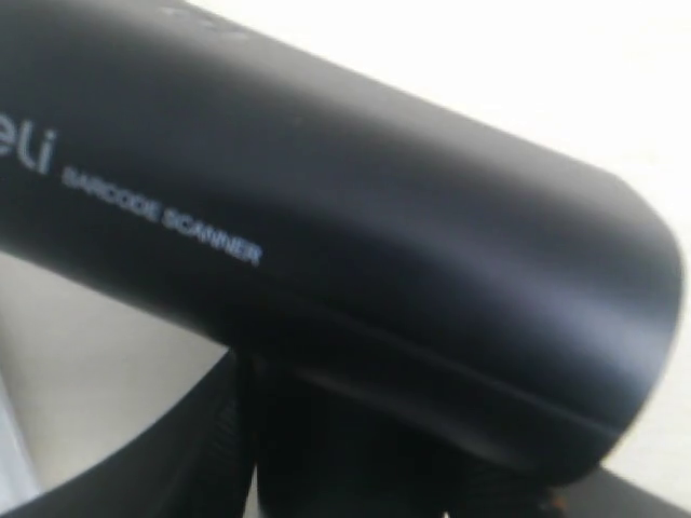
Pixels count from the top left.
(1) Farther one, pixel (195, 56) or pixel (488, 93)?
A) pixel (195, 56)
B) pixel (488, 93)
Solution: B) pixel (488, 93)
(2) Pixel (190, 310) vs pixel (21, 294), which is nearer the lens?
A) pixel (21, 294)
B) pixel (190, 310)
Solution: B) pixel (190, 310)
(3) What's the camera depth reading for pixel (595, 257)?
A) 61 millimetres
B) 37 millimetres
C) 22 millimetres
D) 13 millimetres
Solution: A) 61 millimetres
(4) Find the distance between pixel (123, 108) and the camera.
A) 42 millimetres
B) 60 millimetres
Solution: B) 60 millimetres
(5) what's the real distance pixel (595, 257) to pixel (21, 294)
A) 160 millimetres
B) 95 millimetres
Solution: A) 160 millimetres
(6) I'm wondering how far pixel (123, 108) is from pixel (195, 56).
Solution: 11 millimetres
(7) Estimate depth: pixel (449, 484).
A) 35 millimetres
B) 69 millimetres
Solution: B) 69 millimetres
